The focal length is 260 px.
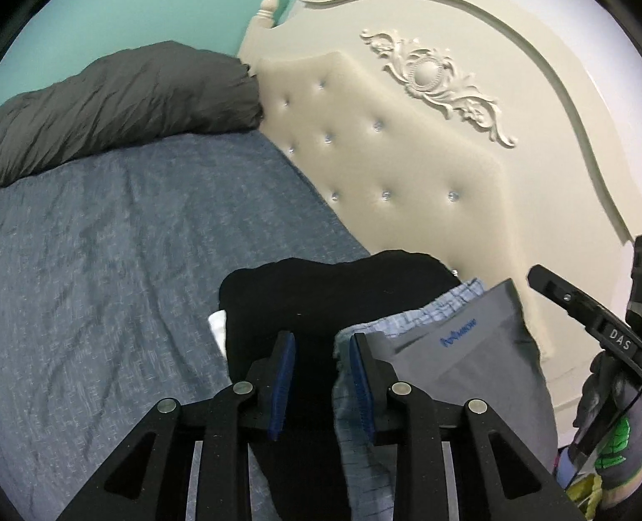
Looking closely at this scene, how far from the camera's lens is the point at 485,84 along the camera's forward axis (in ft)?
0.903

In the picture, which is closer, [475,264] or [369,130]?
[475,264]

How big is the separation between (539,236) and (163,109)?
807 mm

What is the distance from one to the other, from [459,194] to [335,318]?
0.317 m

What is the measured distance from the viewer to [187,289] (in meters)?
0.380

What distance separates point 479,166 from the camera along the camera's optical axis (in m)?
0.330

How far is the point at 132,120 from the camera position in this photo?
42.7cm

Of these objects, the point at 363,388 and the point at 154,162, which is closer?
the point at 363,388

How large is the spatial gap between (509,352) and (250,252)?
16.77 inches

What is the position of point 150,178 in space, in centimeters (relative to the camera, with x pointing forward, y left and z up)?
(47.4, 38.6, 19.1)

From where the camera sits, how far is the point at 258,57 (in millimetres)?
629

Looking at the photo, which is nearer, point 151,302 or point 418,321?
point 418,321

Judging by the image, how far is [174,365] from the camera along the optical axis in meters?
0.303

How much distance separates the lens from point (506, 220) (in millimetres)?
323

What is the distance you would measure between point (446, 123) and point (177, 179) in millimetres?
556

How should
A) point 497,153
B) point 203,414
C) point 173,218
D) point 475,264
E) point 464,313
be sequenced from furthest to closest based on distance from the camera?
point 173,218 → point 475,264 → point 497,153 → point 464,313 → point 203,414

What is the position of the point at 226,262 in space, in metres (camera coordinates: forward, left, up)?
(0.436, 0.166, -0.003)

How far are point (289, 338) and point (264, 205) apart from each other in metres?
0.468

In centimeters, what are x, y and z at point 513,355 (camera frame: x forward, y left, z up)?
(15.8, -15.8, -7.6)

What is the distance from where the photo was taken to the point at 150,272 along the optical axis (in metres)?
0.365

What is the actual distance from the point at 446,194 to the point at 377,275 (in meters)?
0.259

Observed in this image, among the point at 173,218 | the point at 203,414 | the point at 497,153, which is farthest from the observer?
the point at 173,218

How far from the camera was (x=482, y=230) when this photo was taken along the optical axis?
355 mm
